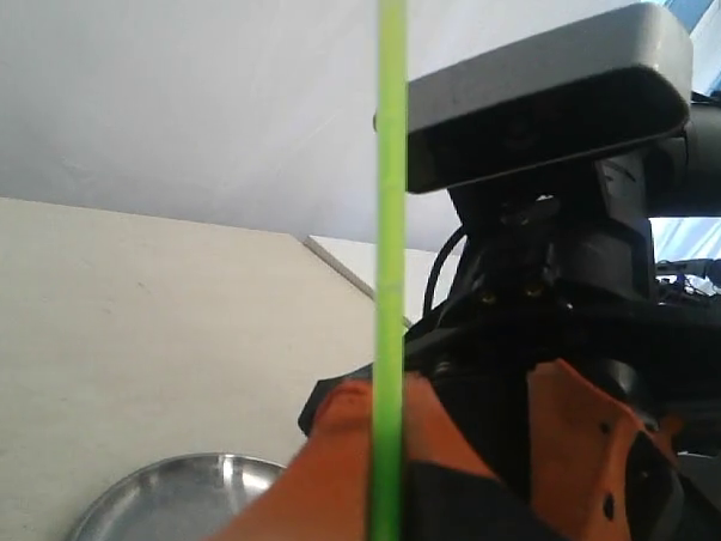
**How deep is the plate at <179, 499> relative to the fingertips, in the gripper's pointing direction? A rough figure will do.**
Around 22 centimeters forward.

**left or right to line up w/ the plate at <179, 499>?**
Left.

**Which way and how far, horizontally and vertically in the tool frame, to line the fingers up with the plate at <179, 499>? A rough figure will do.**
Move the gripper 14 centimeters left and 22 centimeters down.

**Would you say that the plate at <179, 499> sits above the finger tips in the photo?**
No.

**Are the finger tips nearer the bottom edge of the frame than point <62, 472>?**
No.

